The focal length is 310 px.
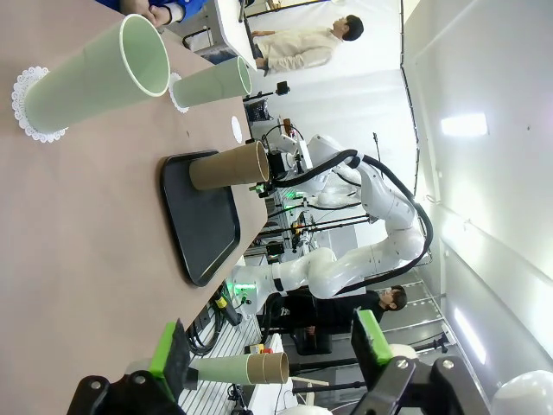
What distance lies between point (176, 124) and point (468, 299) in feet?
13.329

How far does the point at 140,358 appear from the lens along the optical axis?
381mm

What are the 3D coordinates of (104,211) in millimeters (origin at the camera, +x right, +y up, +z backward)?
(-223, 3, -378)

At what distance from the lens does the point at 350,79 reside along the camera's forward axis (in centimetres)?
330.9

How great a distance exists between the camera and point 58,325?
0.847ft

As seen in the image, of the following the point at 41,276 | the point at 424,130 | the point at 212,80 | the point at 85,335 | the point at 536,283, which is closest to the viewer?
the point at 41,276

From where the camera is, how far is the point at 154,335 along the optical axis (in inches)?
16.91

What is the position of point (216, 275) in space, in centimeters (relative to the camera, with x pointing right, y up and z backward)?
(-13.2, -14.9, -73.9)

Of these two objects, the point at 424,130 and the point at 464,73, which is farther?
the point at 424,130

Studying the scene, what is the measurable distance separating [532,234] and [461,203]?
1.292m

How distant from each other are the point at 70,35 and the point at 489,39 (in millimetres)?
3154

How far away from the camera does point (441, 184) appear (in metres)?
3.809

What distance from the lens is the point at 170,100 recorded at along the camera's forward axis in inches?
25.36

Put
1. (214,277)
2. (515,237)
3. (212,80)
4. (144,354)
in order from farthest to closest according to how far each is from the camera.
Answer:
(515,237), (214,277), (212,80), (144,354)

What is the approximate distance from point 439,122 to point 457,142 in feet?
1.519

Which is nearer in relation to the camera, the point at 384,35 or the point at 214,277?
the point at 214,277

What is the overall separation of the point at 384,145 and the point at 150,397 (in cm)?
388.2

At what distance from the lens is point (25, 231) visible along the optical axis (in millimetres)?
242

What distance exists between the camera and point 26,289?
22.9 cm

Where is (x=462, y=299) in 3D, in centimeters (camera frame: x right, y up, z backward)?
(256.2, -115.0, -354.4)

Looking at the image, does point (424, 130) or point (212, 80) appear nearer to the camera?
point (212, 80)

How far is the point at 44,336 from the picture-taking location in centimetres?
23.6

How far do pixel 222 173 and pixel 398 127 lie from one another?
11.461 feet
